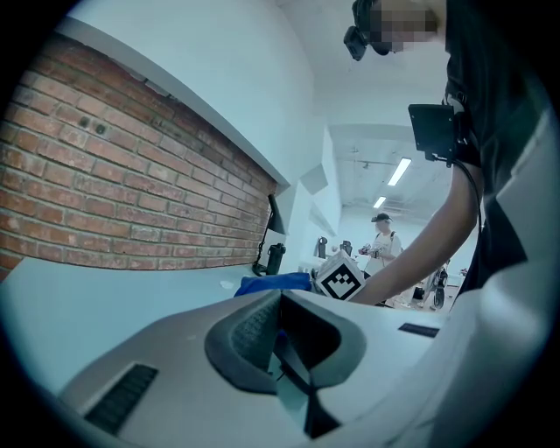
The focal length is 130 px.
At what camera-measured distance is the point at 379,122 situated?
0.864 meters

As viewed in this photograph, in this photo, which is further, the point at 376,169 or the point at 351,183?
the point at 351,183

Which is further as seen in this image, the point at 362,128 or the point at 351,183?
the point at 351,183

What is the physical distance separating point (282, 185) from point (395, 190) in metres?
4.403

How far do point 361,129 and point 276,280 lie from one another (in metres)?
1.504

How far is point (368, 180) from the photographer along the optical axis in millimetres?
3402

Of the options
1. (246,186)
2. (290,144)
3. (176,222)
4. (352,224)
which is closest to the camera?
(176,222)

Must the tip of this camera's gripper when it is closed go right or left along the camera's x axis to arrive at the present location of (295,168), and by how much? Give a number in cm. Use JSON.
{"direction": "right", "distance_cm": 11.8}

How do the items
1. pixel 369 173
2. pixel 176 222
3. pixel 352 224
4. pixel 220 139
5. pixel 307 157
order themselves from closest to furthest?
pixel 176 222, pixel 220 139, pixel 307 157, pixel 369 173, pixel 352 224

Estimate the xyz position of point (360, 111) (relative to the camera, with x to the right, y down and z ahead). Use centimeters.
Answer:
(80.4, -111.0, 95.5)

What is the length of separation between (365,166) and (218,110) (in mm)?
3575

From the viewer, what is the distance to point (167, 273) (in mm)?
426

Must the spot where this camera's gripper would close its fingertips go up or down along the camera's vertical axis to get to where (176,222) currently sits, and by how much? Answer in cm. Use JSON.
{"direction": "up", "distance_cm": 5.5}

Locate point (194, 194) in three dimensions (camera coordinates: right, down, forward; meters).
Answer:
(-0.381, -0.127, 0.526)

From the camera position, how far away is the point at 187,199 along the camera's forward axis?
50.1 cm

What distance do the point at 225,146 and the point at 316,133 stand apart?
88.3 centimetres

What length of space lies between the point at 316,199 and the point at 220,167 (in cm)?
144.5

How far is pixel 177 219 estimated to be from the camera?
0.473 m

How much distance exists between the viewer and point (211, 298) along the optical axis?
385 millimetres

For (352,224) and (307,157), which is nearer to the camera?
(307,157)

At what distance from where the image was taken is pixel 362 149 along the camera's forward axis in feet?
7.754

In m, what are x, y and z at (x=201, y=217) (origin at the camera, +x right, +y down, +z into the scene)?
(-0.372, -0.026, 0.575)

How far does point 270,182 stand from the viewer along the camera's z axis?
39.99 inches

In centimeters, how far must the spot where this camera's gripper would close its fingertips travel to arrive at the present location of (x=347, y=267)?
14.1

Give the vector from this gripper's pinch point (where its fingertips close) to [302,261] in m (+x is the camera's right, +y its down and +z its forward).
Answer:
(0.258, 0.402, 1.413)

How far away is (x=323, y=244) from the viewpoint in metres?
2.800

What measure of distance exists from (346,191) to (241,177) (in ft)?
15.104
